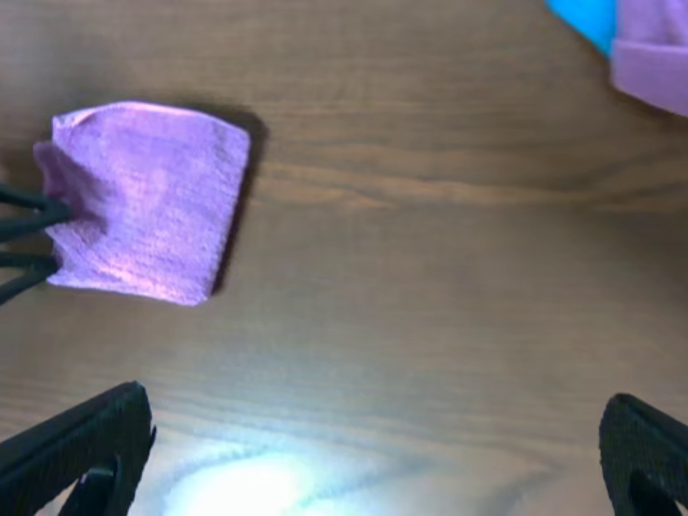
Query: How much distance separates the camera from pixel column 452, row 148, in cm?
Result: 35.4 cm
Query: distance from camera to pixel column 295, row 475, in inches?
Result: 12.8 in
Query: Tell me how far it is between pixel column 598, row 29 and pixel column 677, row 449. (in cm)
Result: 37.6 cm
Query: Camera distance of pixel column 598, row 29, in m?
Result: 0.346 m
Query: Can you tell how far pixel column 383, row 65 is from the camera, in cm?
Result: 37.9 cm
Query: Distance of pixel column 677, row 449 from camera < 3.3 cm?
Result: no
